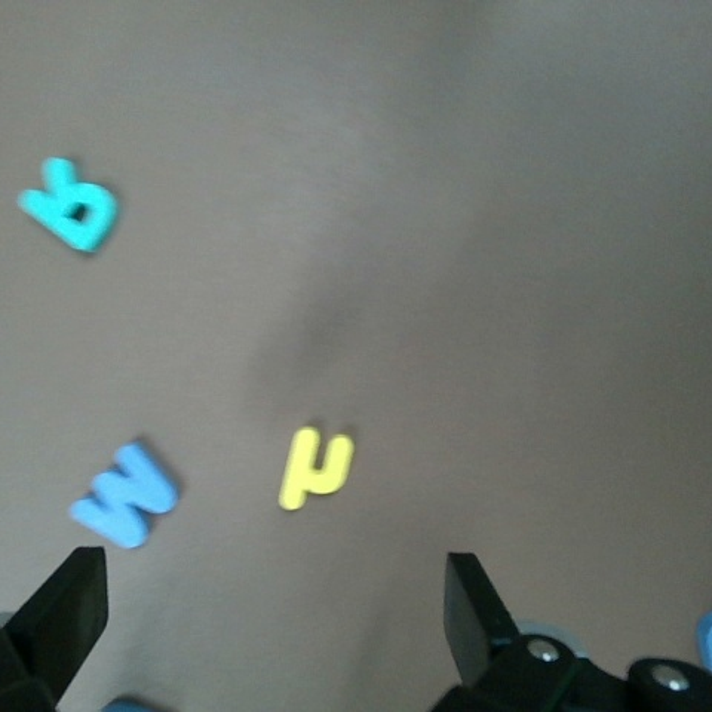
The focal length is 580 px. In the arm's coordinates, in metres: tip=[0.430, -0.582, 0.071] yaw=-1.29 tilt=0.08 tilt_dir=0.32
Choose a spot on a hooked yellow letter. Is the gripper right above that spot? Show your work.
Hooked yellow letter: pixel (303, 478)
Spot straight below the gripper: (289, 510)
Error right in the picture ≈ 0.006 m
Error up in the picture ≈ 0.015 m
Picture right, in the arm's axes = (cos(yaw), sin(yaw)) = (cos(-1.29), sin(-1.29)) = (0.277, -0.961)
Picture up, in the arm's axes = (-sin(yaw), cos(yaw)) = (0.961, 0.277)
Move = error right × picture right + error up × picture up = 0.006 × (0.277, -0.961) + 0.015 × (0.961, 0.277) = (0.016, -0.002) m
Goal = tip + move = (0.430, -0.582) + (0.016, -0.002) = (0.446, -0.584) m
Length of the move = √(0.016² + (-0.002)²) = 0.016 m
Lined up (within 0.02 m)? 0.016 < 0.02, so yes
